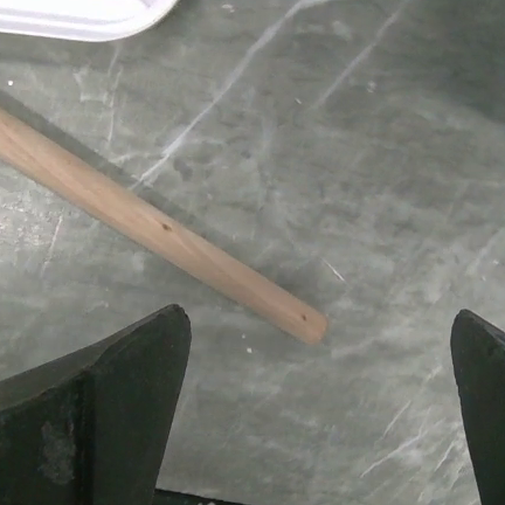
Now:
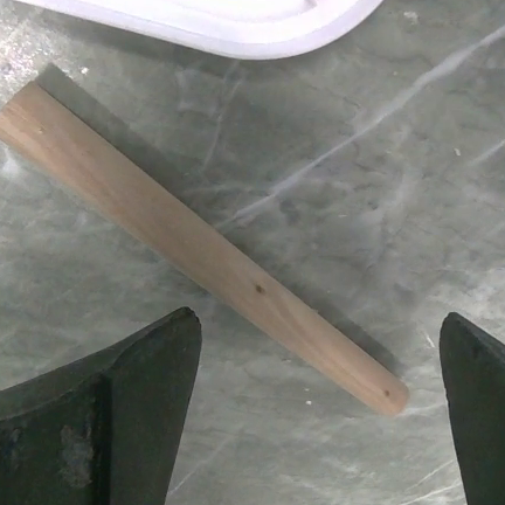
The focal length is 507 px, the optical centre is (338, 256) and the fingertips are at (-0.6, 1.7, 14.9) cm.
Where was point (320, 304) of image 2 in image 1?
[231, 249]
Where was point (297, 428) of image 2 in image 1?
[247, 379]
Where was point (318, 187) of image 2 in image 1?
[198, 145]
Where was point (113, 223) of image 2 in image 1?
[53, 198]
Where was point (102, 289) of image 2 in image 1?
[52, 257]
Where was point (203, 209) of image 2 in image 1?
[117, 177]
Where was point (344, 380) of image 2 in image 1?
[279, 323]
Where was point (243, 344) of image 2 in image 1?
[176, 295]
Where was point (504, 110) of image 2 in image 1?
[323, 62]
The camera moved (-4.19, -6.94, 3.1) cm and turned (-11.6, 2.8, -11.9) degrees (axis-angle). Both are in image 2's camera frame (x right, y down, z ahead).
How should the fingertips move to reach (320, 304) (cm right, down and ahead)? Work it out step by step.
Match in image 1: (231, 249)
Lens distortion: small
Without the rotation = (231, 249) rotated by (11.6, -2.8, 11.9) degrees = (216, 119)
Parallax in y = 119 - 304 = -185 px
Pixels from centre = 119 - 256 = -137 px
Depth = (focal length * move down - pixels from centre * move ahead) / parallax = (507 * (-6.94) - (-137) * 3.1) / (-185) = (-3518.58 - (-424.7)) / (-185) = -3093.88 / (-185) = 16.7 cm
Right of the camera = (x - centre x) * depth / focal length = (320 - 338) * 16.7 / 507 = -0.6 cm
Down from the camera = (y - centre y) * depth / focal length = (304 - 256) * 16.7 / 507 = 1.6 cm
Offset = (right, down, depth) - fingertips = (-0.6, 1.6, 16.7) - (-0.6, 1.7, 14.9) = (0.0, -0.1, 1.8) cm
Is that point where the fingertips would close? maybe
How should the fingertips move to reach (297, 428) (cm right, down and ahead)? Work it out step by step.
Match in image 1: (247, 379)
Lens distortion: small
Without the rotation = (247, 379) rotated by (11.6, -2.8, 11.9) degrees = (211, 252)
Parallax in y = 252 - 428 = -176 px
Pixels from centre = 252 - 256 = -4 px
Depth = (focal length * move down - pixels from centre * move ahead) / parallax = (507 * (-6.94) - (-4) * 3.1) / (-176) = (-3518.58 - (-12.4)) / (-176) = -3506.18 / (-176) = 19.9 cm
Right of the camera = (x - centre x) * depth / focal length = (297 - 338) * 19.9 / 507 = -1.6 cm
Down from the camera = (y - centre y) * depth / focal length = (428 - 256) * 19.9 / 507 = 6.8 cm
Offset = (right, down, depth) - fingertips = (-1.6, 6.8, 19.9) - (-0.6, 1.7, 14.9) = (-1.0, 5.1, 5.0) cm
Is that point where the fingertips would close? no
